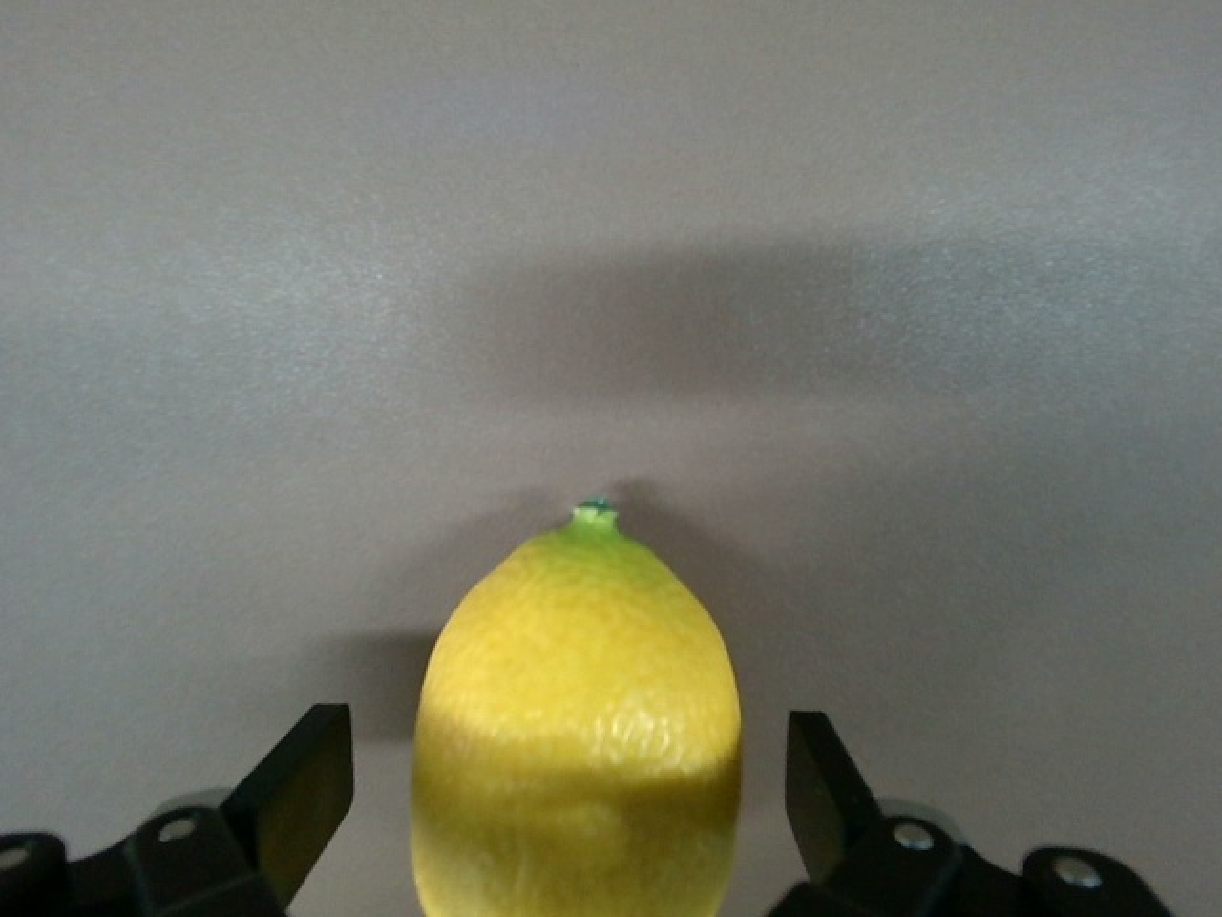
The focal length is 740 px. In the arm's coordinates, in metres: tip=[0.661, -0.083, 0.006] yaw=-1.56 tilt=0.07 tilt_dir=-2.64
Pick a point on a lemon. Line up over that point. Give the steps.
Lemon: pixel (577, 726)
Going straight down, the gripper lands at: (570, 746)
Offset right in the picture ≈ 0.003 m
Offset up in the picture ≈ 0.027 m
Picture right, in the arm's axes = (cos(yaw), sin(yaw)) = (cos(-1.56), sin(-1.56)) = (0.011, -1.000)
Picture up, in the arm's axes = (-sin(yaw), cos(yaw)) = (1.000, 0.011)
Move = offset right * picture right + offset up * picture up = 0.003 * (0.011, -1.000) + 0.027 * (1.000, 0.011) = (0.027, -0.003) m
New position = tip + move = (0.661, -0.083) + (0.027, -0.003) = (0.688, -0.086) m
Distance to move = sqrt(0.027^2 + (-0.003)^2) = 0.027 m
Lined up before moving (within 0.02 m)? 0.027 >= 0.02, so no
